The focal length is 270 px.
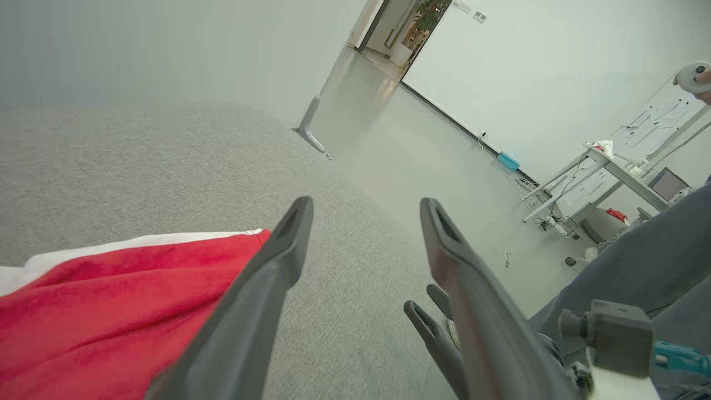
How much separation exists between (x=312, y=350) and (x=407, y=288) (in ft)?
0.56

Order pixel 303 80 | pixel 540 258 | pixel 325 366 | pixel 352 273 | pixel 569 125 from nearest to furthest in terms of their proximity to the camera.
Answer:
pixel 325 366
pixel 352 273
pixel 303 80
pixel 540 258
pixel 569 125

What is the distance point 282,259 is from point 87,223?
0.22 metres

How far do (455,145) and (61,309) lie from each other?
10.832 ft

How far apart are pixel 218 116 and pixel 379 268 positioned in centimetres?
33.5

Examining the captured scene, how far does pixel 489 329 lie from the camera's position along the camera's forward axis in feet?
0.20

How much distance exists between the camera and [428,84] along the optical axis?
346.9cm

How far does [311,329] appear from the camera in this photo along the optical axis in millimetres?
241

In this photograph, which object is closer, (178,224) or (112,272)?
(112,272)

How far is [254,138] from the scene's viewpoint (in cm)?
42.2

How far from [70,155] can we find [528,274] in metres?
2.20

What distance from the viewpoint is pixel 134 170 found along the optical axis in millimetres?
259

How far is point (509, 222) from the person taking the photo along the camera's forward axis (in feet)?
7.61

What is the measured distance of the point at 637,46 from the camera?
2.57 m

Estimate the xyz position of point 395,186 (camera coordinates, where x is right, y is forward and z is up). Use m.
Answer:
(0.256, 1.728, 0.030)

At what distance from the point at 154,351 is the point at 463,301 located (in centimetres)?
16.5

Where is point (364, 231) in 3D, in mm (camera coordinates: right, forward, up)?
(14, 395, -58)

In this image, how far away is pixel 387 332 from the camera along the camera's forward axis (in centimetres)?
29.0

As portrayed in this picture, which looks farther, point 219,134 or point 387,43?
point 387,43

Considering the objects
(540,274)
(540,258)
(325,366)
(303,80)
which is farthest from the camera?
(540,258)

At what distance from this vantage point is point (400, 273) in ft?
1.23

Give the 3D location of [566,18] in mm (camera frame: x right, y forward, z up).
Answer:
(2205, 2723, 1808)

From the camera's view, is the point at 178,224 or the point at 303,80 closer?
the point at 178,224
